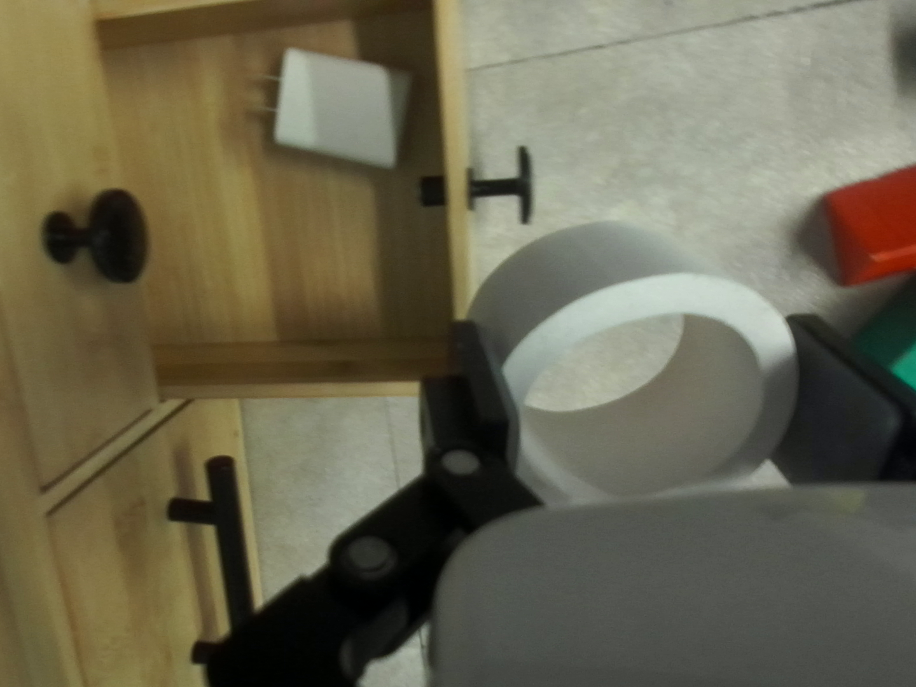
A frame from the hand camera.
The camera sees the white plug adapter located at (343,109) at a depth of 279 millimetres.
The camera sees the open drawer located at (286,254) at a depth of 324 millimetres.
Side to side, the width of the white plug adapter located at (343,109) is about 52 millimetres.
